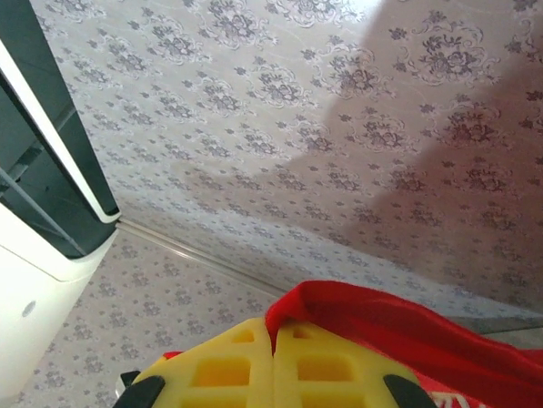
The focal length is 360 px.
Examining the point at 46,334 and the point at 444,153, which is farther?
the point at 46,334

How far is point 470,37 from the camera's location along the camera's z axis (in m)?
0.280

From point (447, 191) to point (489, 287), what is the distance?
11.04 inches

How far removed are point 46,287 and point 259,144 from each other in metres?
3.095

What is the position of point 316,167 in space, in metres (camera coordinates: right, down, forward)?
(0.064, -0.052, 0.499)

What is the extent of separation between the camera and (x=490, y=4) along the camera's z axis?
0.838 ft

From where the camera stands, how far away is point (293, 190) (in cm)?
57.3

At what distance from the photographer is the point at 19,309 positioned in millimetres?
2654

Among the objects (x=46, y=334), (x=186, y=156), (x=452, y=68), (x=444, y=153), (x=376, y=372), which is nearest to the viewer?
(x=376, y=372)

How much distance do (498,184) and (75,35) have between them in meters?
0.541

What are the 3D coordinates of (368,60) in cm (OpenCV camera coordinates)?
(9.1, -13.4, 32.9)

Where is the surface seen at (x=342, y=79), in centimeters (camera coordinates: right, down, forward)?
(7.2, -12.6, 35.7)

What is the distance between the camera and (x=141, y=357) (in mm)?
905

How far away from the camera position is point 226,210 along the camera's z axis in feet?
2.401

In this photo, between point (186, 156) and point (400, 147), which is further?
point (186, 156)

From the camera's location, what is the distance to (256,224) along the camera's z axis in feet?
2.417

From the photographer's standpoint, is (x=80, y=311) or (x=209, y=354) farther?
(x=80, y=311)

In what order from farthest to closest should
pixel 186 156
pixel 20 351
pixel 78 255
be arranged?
pixel 78 255, pixel 20 351, pixel 186 156

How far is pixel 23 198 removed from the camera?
8.507ft

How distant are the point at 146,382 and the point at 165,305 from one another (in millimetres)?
977

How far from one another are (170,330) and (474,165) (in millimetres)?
833

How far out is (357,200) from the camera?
534 millimetres

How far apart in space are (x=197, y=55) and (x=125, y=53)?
108 millimetres
